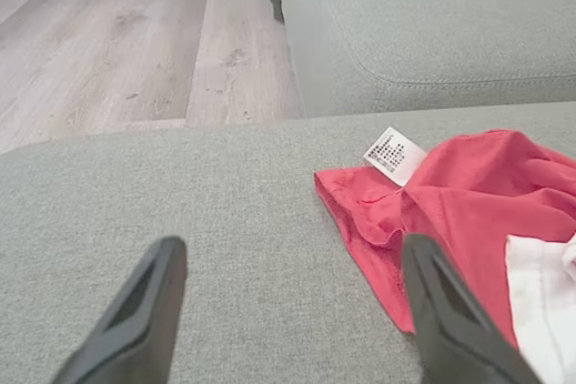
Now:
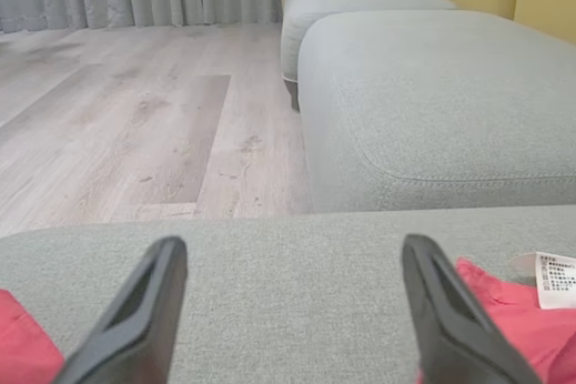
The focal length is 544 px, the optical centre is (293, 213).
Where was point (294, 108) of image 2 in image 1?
[278, 18]
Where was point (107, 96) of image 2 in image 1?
[81, 11]
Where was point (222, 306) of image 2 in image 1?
[242, 198]
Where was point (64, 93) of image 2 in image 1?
[36, 10]
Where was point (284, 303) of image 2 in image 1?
[299, 194]
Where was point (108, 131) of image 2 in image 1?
[87, 48]
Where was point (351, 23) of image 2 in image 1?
out of view
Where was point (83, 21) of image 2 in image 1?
out of view
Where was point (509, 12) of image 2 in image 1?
out of view
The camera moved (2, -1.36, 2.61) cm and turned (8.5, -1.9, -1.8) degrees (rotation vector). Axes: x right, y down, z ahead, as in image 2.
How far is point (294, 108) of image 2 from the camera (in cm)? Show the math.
Same point in image 1: (278, 18)
Lens distortion: small
Without the rotation = (278, 18) rotated by (-8.5, 1.9, 1.8) degrees = (301, 105)
Disparity in x = 301 − 294 = 7 px, too small to triangulate
Depth ≈ 189.0 cm
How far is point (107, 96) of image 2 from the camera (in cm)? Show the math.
Same point in image 1: (81, 11)
Lens distortion: small
Without the rotation = (81, 11) rotated by (-8.5, 1.9, 1.8) degrees = (115, 95)
Disparity in x = 115 − 107 = 8 px, too small to triangulate
Depth ≈ 210.3 cm
